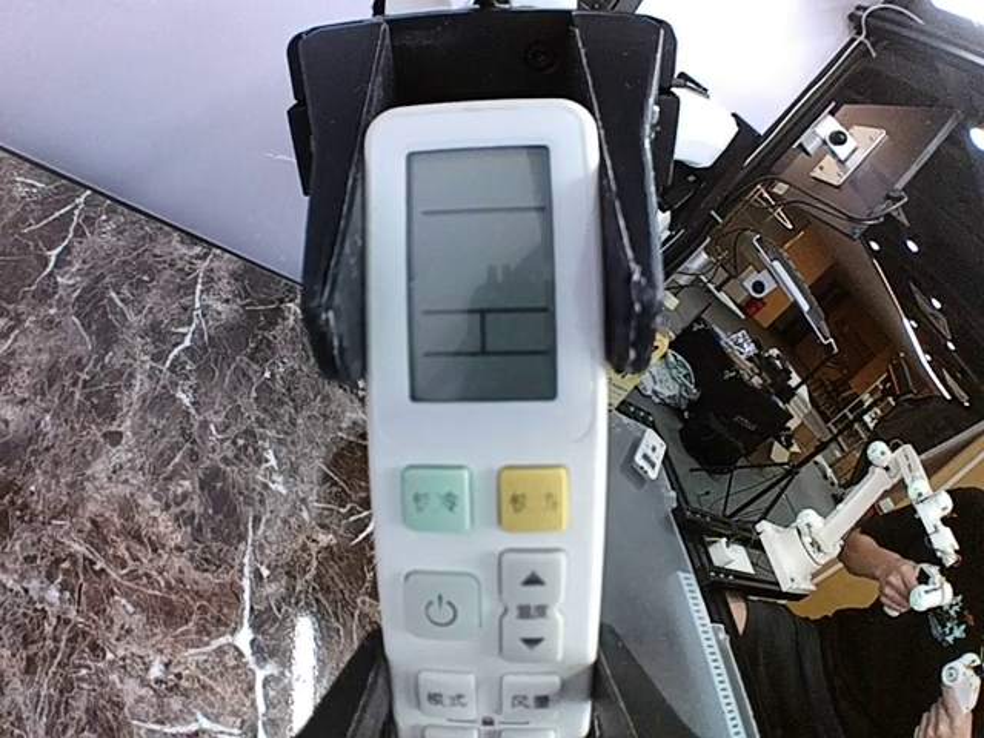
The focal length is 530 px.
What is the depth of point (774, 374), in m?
3.612
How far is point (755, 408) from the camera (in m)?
3.191
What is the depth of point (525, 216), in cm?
7.4
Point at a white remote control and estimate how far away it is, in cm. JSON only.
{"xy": [486, 383], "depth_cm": 7.5}
